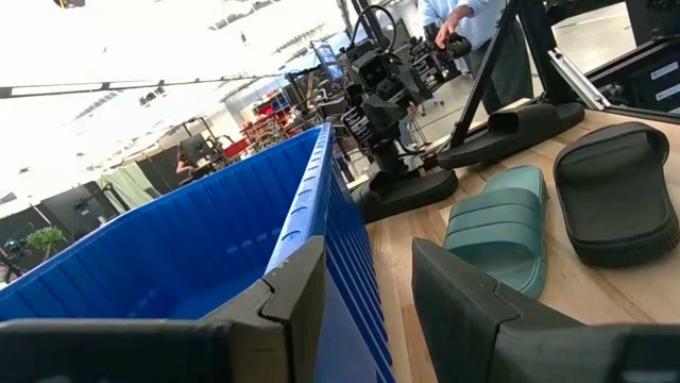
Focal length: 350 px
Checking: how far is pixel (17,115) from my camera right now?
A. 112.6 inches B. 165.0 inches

B

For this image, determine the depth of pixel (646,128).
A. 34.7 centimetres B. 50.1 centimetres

A

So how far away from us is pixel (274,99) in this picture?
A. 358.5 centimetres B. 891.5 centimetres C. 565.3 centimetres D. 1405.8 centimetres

C

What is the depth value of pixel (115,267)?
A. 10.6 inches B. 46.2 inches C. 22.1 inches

C

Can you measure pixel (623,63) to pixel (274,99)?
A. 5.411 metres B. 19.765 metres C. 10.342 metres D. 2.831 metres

A

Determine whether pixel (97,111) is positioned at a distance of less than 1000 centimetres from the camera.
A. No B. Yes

B

